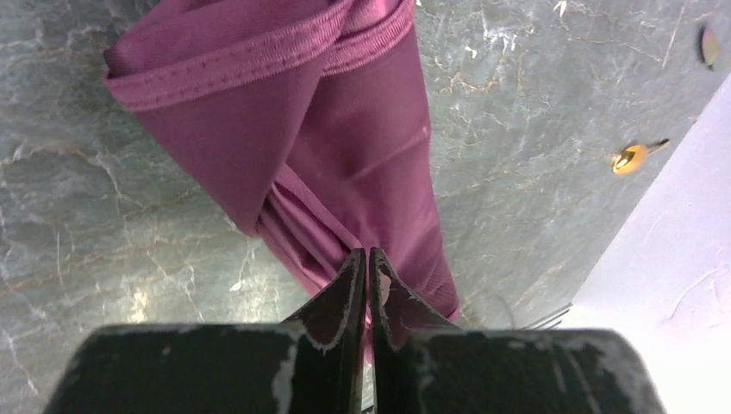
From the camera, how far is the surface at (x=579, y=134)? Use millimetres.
313

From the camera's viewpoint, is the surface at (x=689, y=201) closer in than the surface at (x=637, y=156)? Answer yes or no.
no

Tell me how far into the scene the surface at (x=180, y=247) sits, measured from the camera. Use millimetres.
132

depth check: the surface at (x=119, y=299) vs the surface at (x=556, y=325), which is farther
surface at (x=556, y=325)

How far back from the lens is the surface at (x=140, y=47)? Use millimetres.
83

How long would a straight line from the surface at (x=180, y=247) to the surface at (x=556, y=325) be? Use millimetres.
805

